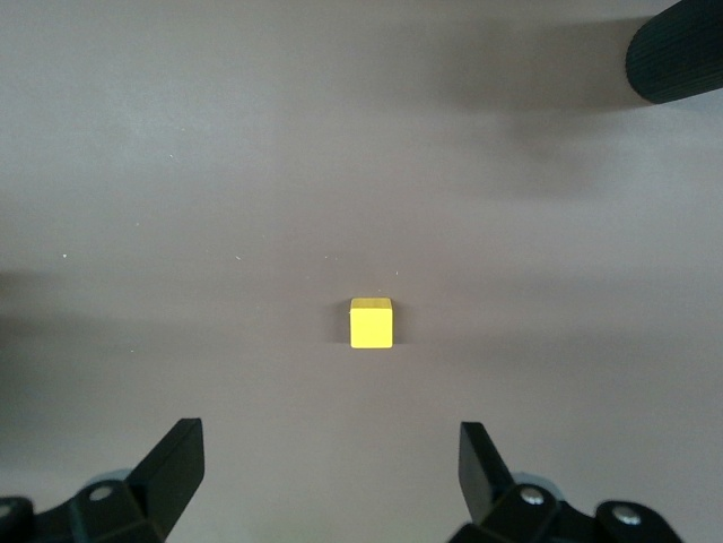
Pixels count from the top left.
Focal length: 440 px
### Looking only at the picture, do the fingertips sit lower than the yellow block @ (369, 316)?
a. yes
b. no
a

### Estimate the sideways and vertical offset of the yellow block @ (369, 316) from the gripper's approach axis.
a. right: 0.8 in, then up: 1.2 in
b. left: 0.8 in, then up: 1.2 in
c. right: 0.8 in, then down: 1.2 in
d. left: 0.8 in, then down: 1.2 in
c

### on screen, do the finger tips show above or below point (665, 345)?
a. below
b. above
a

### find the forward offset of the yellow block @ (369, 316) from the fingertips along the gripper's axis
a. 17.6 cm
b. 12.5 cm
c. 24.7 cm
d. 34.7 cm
d

